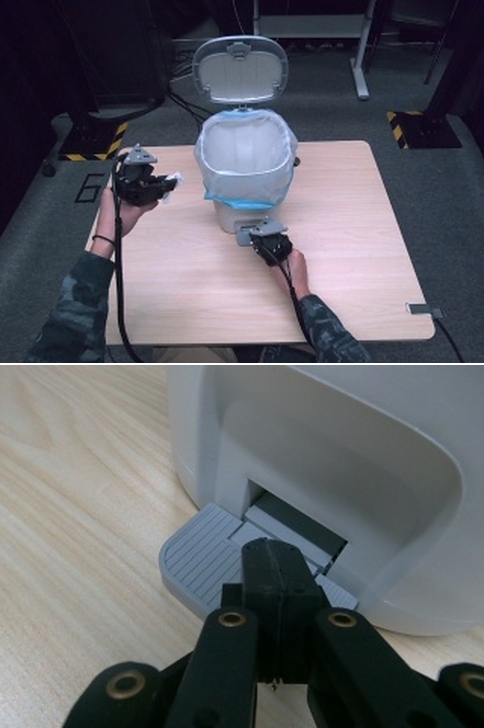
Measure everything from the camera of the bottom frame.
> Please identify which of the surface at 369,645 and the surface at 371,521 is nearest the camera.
The surface at 369,645.
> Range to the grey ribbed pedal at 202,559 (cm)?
11.9 cm.
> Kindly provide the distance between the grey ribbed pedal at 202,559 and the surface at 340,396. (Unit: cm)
7.1 cm.
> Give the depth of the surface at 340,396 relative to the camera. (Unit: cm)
6.7 cm.
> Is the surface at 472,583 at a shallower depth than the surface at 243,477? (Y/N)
Y.
